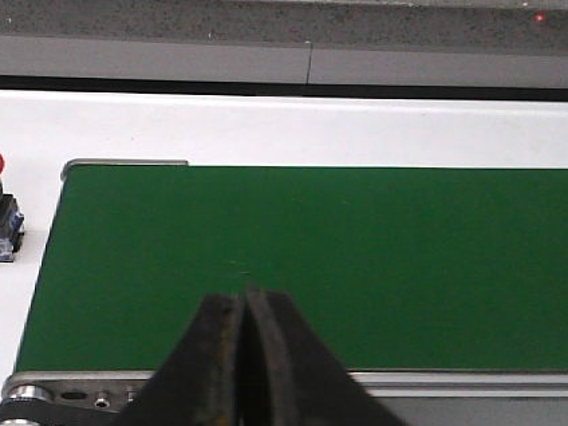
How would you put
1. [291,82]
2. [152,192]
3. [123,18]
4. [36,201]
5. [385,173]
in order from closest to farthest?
1. [152,192]
2. [385,173]
3. [36,201]
4. [123,18]
5. [291,82]

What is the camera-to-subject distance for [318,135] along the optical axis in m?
0.562

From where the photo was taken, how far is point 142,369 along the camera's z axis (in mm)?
311

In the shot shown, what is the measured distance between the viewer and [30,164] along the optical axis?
1.666ft

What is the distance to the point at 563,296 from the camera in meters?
0.366

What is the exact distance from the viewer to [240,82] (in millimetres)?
596

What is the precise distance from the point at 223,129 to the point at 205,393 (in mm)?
487

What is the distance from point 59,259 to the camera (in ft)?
1.163

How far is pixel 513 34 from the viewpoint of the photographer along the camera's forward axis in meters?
0.577

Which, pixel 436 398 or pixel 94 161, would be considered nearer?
pixel 436 398

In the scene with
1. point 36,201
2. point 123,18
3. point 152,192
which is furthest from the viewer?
point 123,18

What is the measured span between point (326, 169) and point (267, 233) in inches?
2.72

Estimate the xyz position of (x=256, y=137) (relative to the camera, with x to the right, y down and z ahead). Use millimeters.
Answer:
(-23, -64, 554)

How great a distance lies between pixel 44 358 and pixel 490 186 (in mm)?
283

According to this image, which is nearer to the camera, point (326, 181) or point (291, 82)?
point (326, 181)

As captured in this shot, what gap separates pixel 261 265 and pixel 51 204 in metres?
0.201

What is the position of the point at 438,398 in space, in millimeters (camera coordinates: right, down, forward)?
(76, 91, 336)

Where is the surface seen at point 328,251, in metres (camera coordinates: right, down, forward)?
(0.025, 0.022, 0.376)

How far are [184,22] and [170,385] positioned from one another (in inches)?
19.67

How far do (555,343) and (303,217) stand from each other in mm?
147

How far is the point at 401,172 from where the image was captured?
42.9cm

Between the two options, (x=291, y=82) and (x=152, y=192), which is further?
(x=291, y=82)

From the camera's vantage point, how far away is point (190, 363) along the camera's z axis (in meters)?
0.090
